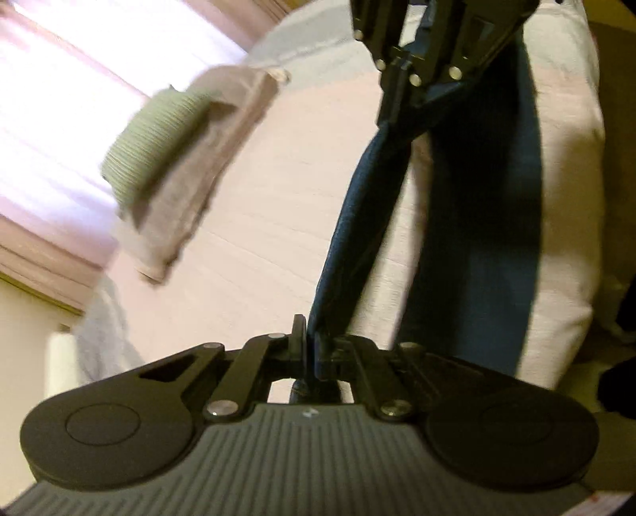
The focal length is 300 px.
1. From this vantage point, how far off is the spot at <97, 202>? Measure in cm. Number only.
139.4
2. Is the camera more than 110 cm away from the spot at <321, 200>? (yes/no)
No.
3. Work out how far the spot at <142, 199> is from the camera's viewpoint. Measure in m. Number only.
0.688
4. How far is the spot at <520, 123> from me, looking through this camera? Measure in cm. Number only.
27.2
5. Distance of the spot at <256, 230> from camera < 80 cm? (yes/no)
Yes.
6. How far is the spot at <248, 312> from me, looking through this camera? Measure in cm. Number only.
46.7
